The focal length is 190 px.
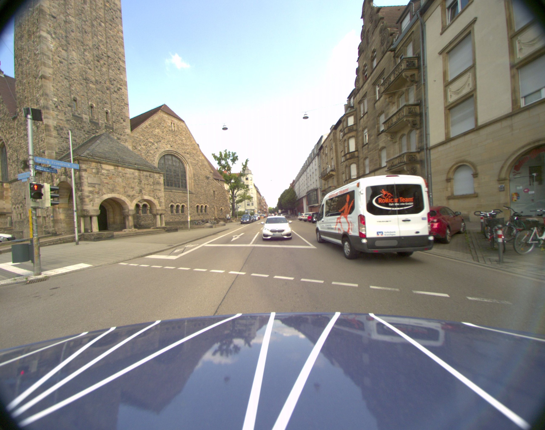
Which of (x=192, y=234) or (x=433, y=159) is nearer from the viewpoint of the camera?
(x=433, y=159)

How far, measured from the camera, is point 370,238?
4610 millimetres

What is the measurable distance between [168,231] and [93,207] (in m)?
6.18

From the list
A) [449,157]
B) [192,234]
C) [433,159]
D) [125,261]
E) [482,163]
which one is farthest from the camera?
[192,234]

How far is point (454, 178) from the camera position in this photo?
12377 mm

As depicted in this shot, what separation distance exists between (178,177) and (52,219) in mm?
16713

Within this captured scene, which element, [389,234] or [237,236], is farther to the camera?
[237,236]

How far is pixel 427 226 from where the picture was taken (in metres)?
4.34

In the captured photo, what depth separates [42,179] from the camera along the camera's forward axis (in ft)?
58.8

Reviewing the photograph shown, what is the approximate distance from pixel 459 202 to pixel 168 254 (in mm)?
17413

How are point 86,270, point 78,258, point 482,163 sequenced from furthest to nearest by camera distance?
1. point 482,163
2. point 78,258
3. point 86,270

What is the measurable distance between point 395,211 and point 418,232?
0.69 meters

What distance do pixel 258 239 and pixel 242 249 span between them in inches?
142

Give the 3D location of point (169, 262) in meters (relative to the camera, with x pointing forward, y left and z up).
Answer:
(7.95, 4.31, -1.90)

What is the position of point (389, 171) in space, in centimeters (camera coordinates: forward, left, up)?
(1702, -1035, 410)

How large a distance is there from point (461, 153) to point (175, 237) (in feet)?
69.6

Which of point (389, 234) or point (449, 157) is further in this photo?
point (449, 157)

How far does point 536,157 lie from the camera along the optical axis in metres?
8.60

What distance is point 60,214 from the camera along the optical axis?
17.7 meters

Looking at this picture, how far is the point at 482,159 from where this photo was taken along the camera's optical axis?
10501 millimetres

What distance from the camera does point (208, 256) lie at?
860 cm

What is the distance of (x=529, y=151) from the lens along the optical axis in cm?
860

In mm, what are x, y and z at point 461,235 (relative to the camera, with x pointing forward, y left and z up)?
(8794, -8614, -837)
